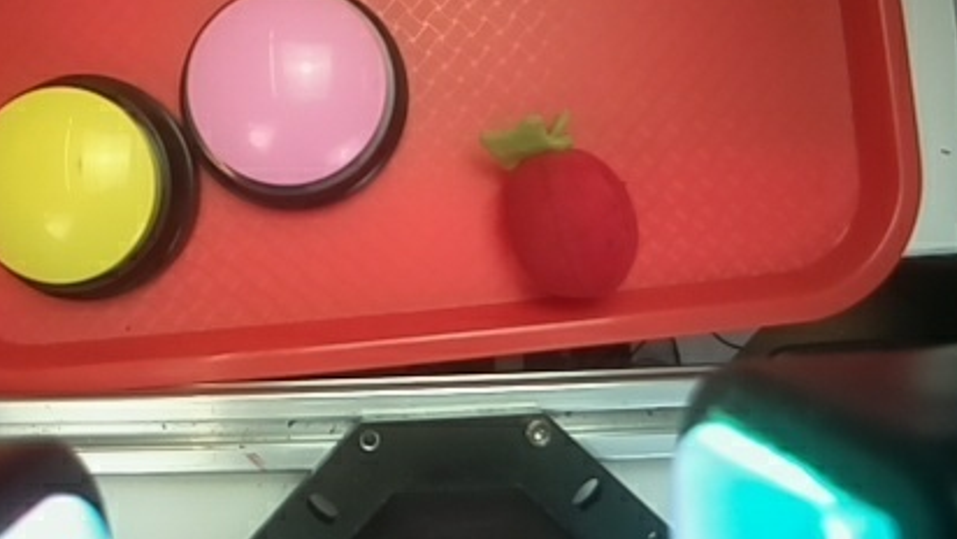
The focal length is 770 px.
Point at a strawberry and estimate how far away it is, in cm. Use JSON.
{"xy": [565, 205], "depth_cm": 27.1}
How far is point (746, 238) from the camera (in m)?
0.31
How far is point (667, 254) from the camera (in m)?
0.31
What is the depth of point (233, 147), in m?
0.27
